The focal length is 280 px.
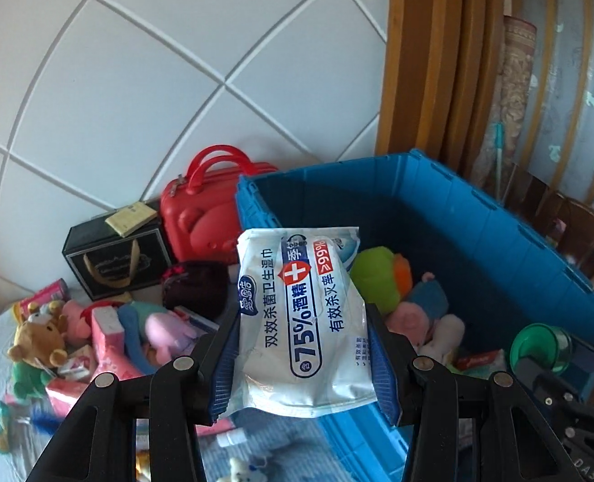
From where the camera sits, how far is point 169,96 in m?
0.534

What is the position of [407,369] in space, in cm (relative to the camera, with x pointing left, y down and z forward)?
(-3.2, 3.8, 7.2)

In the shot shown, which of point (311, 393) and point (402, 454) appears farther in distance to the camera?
point (402, 454)

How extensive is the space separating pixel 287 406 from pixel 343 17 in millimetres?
819

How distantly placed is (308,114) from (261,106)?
14.1 centimetres

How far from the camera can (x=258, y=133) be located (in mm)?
692

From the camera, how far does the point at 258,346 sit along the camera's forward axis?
0.315 ft

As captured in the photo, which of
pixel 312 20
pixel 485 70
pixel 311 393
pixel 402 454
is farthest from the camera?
pixel 485 70

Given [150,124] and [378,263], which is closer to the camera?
[378,263]

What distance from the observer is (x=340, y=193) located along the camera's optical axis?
22.39 inches

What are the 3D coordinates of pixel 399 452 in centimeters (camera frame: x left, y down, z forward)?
(-7.6, 16.1, 15.7)

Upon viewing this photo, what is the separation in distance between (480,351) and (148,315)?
686 millimetres

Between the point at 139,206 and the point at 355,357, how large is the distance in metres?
0.669

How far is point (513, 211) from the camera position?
1244 mm

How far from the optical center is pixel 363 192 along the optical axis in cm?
59.5

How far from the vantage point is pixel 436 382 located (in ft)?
0.205

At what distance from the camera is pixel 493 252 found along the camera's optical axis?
0.428 m
